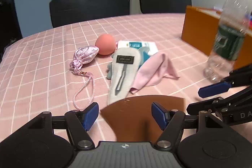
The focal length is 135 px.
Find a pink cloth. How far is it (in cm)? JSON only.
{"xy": [154, 71], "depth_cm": 24.2}
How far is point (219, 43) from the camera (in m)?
0.209
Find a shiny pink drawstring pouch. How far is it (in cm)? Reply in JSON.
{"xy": [85, 55], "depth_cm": 27.3}
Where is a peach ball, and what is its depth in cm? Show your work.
Position in the image: (105, 44)
Opposite edges: (102, 34), (109, 54)
Apparent size = √((109 − 102)² + (54 − 34)²) = 21 px
Actual size ≈ 5.2 cm
Distance from the camera = focal length × actual size / apparent size = 135 × 5.2 / 21 = 33.4 cm
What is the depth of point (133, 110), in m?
0.192
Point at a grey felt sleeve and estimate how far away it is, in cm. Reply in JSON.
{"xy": [124, 71], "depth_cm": 24.6}
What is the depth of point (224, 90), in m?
0.155
